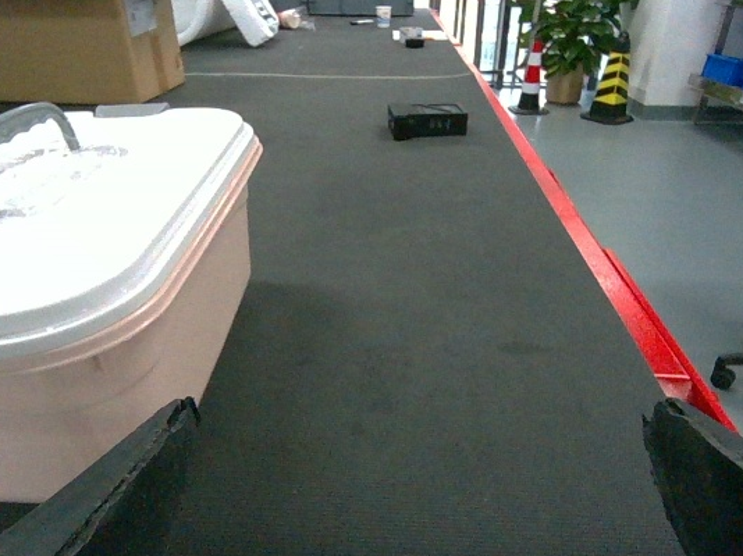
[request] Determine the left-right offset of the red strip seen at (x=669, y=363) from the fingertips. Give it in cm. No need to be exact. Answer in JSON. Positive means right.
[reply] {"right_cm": 24}
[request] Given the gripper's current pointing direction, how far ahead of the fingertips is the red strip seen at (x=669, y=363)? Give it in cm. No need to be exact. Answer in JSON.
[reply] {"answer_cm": 29}
